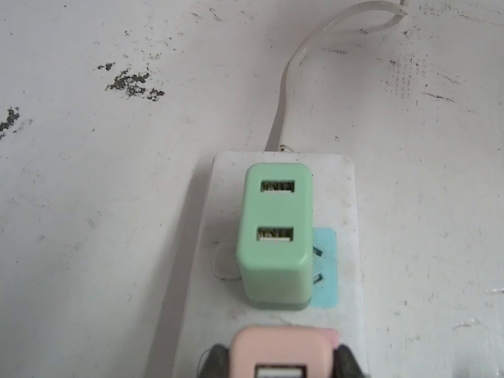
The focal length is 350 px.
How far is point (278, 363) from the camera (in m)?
0.084
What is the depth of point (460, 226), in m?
0.200
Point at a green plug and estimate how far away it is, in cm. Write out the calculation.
Position in the image: (276, 224)
Opposite edges: (238, 235), (312, 235)
Apparent size = 312 - 238 = 74 px
Physical size: about 2.5 cm
Depth = focal length * physical size / apparent size = 350 * 2.5 / 74 = 11.8 cm
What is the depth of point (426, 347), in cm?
16.8
